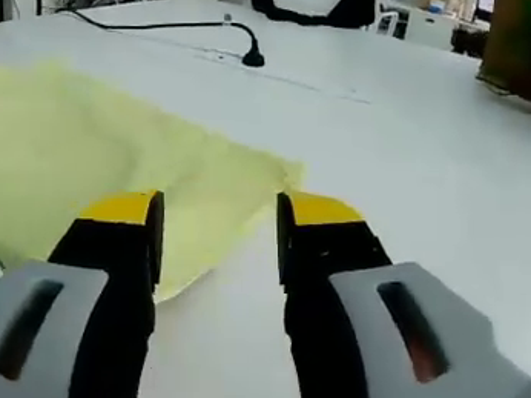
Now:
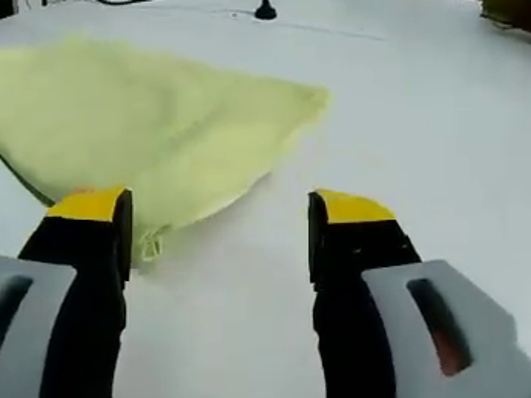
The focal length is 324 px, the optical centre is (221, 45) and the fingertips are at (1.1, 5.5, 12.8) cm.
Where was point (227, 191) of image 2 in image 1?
[174, 281]
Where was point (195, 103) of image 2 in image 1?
[164, 164]
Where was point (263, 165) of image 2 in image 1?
[218, 252]
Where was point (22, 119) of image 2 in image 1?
out of view
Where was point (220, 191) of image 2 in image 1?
[174, 281]
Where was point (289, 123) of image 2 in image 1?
[256, 201]
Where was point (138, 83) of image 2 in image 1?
[108, 129]
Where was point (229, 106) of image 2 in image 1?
[199, 173]
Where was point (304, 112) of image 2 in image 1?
[274, 190]
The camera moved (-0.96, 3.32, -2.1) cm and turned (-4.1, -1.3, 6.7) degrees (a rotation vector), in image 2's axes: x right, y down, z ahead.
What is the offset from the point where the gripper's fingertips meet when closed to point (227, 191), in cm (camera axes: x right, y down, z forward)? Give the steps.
In image 1: (174, 281)
Lens distortion: too large to triangulate
Depth ~ 16.2 cm
Right of the camera ~ 0.4 cm
Down from the camera ~ 7.9 cm
Offset = (right, down, depth) - fingertips = (0.4, 7.9, 16.2) - (1.1, 5.5, 12.8) = (-0.7, 2.4, 3.4) cm
Between the fingers? no
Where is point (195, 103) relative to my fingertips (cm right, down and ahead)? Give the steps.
In image 1: (164, 164)
Lens distortion: too large to triangulate
Depth ~ 27.2 cm
Right of the camera = (x - centre x) * depth / focal length = (195 - 221) * 27.2 / 324 = -2.2 cm
Down from the camera = (y - centre y) * depth / focal length = (103 - 45) * 27.2 / 324 = 4.9 cm
Offset = (right, down, depth) - fingertips = (-2.2, 4.9, 27.2) - (1.1, 5.5, 12.8) = (-3.3, -0.6, 14.4) cm
Between the fingers? no
